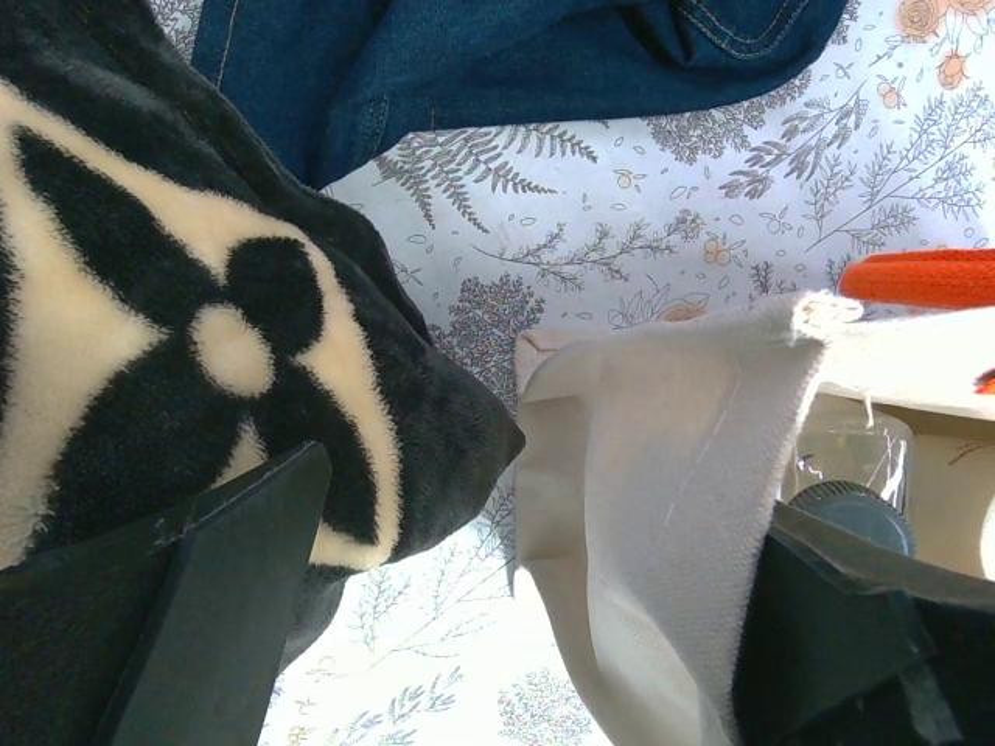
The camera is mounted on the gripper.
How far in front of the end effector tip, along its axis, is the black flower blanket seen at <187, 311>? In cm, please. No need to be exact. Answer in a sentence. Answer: That'd be 2 cm.
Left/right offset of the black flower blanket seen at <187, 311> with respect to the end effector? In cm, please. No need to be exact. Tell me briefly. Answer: 7 cm left or so.
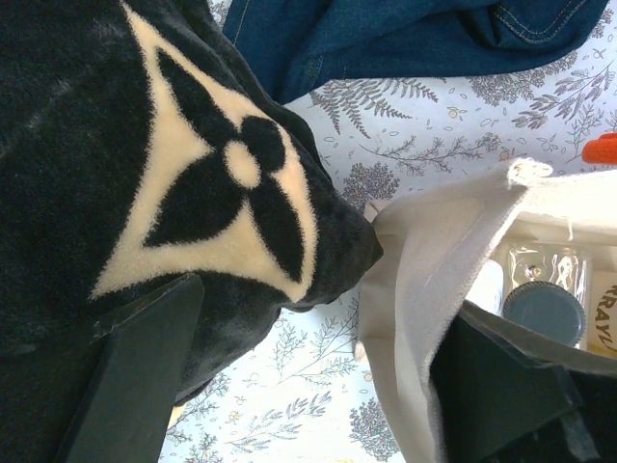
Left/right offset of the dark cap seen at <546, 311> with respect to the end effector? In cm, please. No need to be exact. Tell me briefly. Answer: 12 cm right or so.
